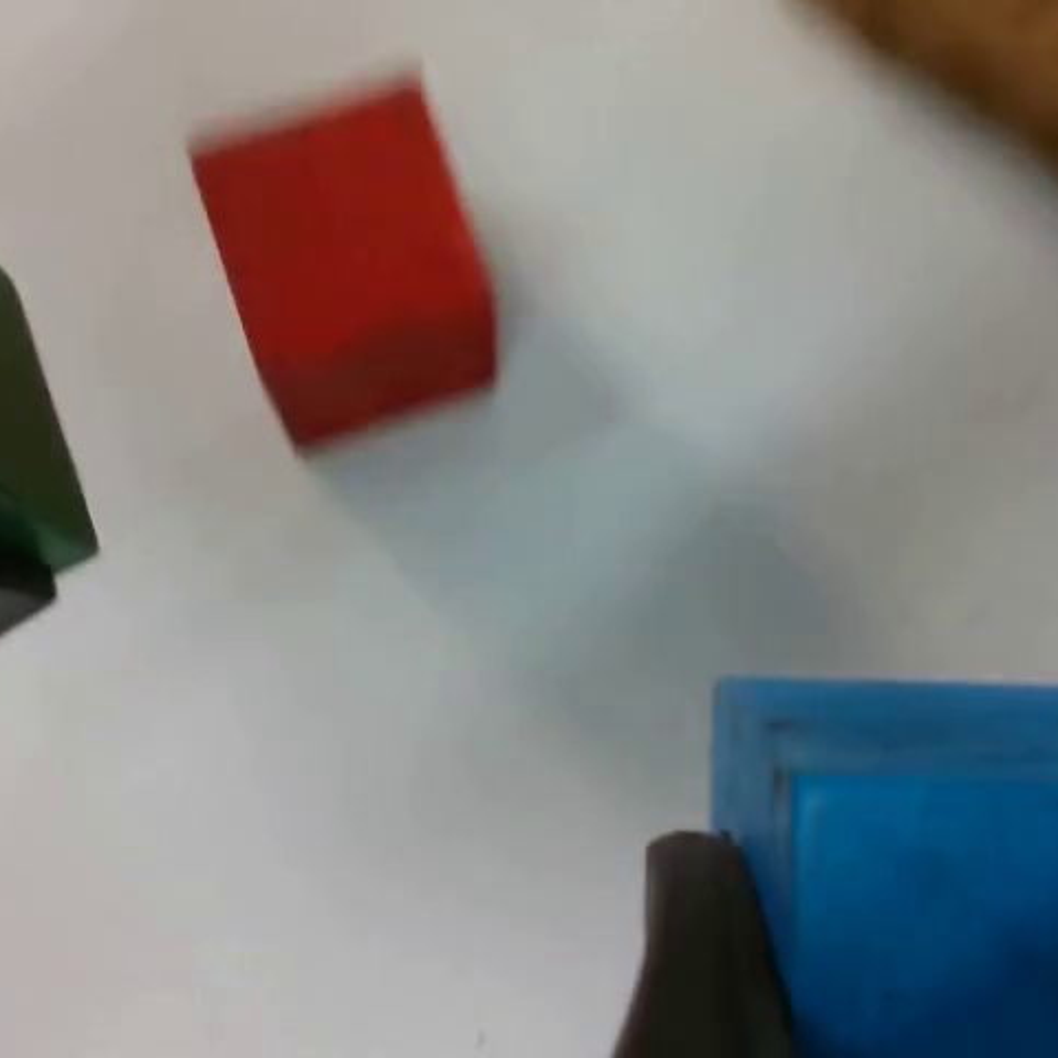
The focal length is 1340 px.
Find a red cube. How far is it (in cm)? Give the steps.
Location: (360, 281)
Endpoints: (305, 119), (402, 410)
Span in pixels = sqrt((402 - 305)^2 + (410 - 119)^2) = 307 px
Actual span ≈ 6.8 cm
Distance = focal length * actual span / span in pixels = 1340 * 6.8 / 307 = 29.7 cm
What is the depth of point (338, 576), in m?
0.32
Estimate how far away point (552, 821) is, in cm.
30.8
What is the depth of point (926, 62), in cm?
33.9
